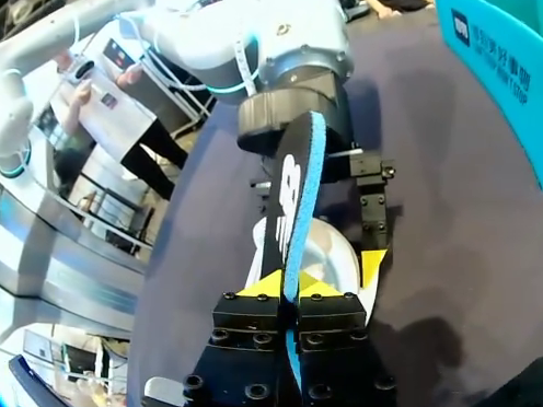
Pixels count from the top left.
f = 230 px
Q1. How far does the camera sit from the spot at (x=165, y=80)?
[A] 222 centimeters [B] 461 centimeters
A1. A

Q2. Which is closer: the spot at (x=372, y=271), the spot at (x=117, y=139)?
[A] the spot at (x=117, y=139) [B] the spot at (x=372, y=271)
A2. B

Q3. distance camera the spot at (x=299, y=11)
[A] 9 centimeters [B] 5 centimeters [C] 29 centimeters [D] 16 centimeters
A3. D

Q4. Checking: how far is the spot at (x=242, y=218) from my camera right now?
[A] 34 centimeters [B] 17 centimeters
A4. A

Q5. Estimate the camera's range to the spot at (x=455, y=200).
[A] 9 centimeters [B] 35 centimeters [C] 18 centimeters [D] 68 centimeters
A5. C

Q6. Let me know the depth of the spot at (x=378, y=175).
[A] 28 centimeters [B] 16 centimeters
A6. B

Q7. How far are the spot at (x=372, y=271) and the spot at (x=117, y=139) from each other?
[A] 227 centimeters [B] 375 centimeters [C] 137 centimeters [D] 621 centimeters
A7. C

